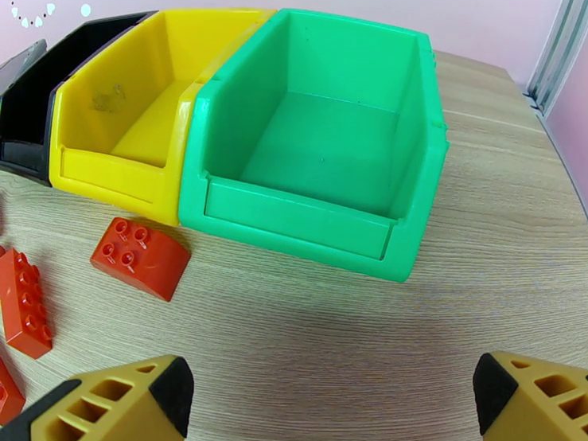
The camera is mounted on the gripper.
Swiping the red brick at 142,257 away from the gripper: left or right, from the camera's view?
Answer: Left
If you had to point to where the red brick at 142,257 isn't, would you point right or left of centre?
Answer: Right
